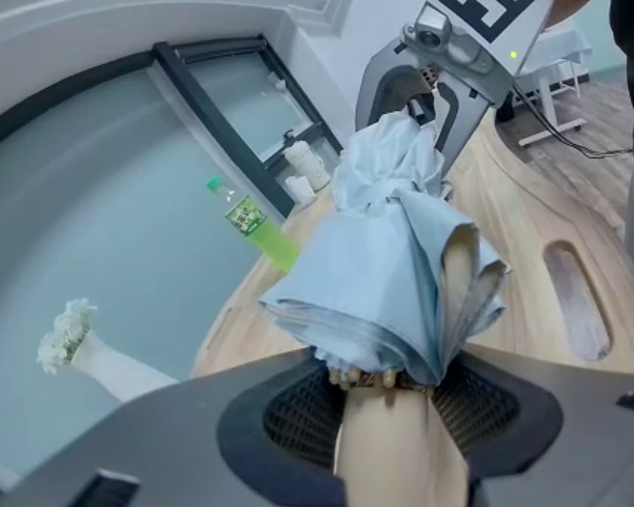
Please determine how far apart pixel (514, 191) and pixel (523, 234) are. Give it in m. Just the number. Answer: 0.081
Which has the lower depth value, pixel (369, 166) or pixel (348, 80)? Answer: pixel (369, 166)
How far is it from pixel (562, 183) over to pixel (369, 166) in m? Just the number. Answer: 1.452
